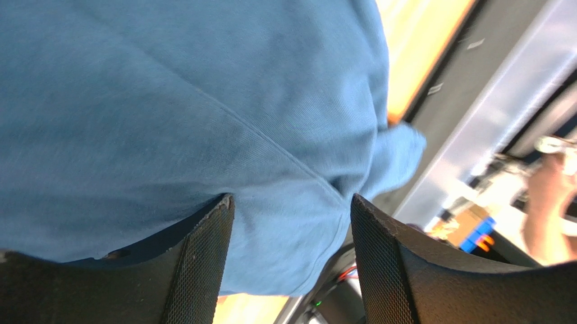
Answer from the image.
* **the blue t-shirt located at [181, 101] left/right of gripper:** Left.
* **depth at the blue t-shirt:** 11 cm.
